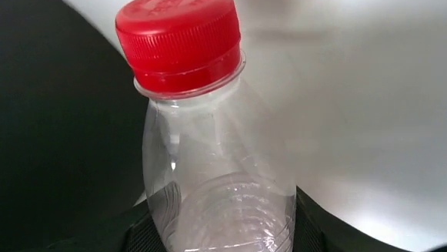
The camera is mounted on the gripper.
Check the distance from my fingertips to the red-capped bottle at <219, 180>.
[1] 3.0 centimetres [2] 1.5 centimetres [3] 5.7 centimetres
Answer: [3] 5.7 centimetres
